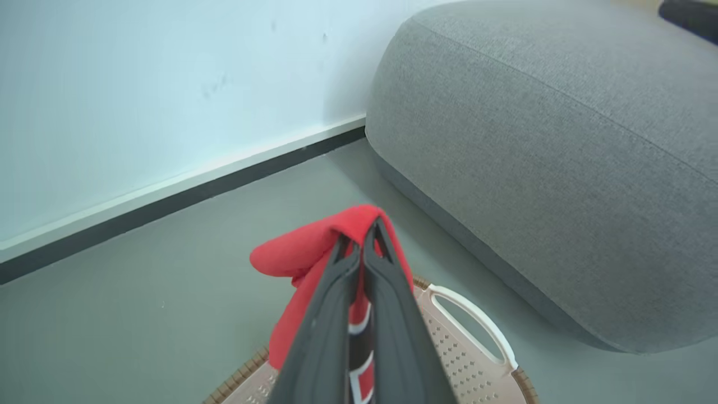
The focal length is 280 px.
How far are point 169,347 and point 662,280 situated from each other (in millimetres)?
603

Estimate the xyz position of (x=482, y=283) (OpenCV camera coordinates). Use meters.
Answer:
(0.227, 0.128, 0.509)

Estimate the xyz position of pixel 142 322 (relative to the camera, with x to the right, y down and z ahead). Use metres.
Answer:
(-0.318, 0.157, 0.381)

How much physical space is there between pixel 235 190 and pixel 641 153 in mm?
619

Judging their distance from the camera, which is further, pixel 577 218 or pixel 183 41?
pixel 183 41

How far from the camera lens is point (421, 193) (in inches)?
18.56

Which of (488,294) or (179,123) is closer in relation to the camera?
(179,123)

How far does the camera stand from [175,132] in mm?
430

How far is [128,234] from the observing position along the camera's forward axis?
1.505 ft

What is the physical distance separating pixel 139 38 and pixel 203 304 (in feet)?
1.230

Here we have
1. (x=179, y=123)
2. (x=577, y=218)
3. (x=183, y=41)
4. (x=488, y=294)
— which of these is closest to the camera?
(x=577, y=218)

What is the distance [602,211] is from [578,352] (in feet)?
1.022

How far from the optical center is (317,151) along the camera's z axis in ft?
2.157

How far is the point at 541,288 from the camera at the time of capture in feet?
1.219

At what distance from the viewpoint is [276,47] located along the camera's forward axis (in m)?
0.443

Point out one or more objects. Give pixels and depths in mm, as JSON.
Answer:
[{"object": "pale wall", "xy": [140, 84], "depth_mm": 359}, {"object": "grey upholstered seat", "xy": [561, 140], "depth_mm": 298}]

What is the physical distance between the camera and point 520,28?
0.361 m

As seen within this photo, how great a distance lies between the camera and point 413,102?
41.2cm
